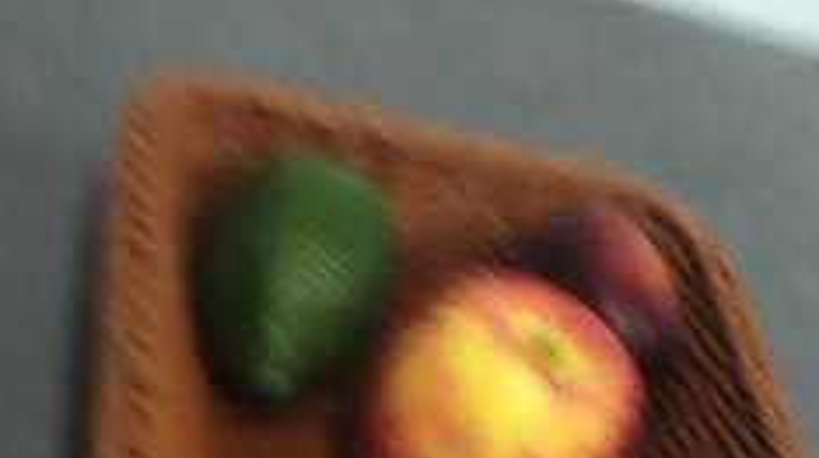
From the camera, which is not to the right of the other, the green fruit at <292, 256> or the red-yellow apple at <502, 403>?
the green fruit
Suppose the image is mirrored top-to-bottom; is the green fruit at <292, 256> then positioned higher in it than the red-yellow apple?
no
Suppose the image is a map with north at the top. Is the green fruit at <292, 256> north of the red-yellow apple?
yes
To approach the red-yellow apple from the side facing the green fruit at <292, 256>, do I come in from the right or left, in the camera view?
left
